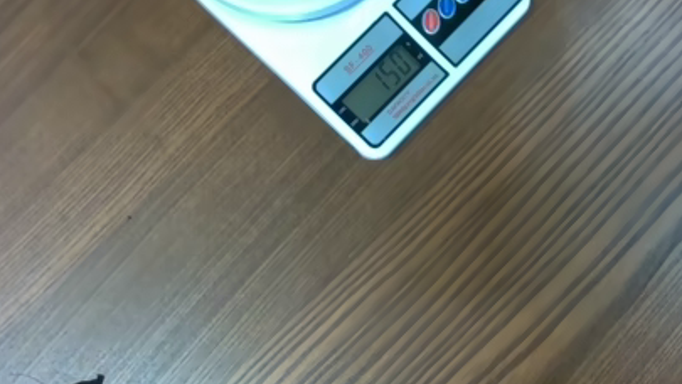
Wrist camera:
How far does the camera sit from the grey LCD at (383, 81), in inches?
13.2 in

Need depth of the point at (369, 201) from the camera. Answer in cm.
34.3 cm

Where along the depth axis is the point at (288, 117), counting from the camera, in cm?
35.3 cm

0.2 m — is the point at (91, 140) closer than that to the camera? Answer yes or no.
No

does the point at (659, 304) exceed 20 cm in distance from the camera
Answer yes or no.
Yes

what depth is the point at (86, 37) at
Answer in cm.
36.5 cm

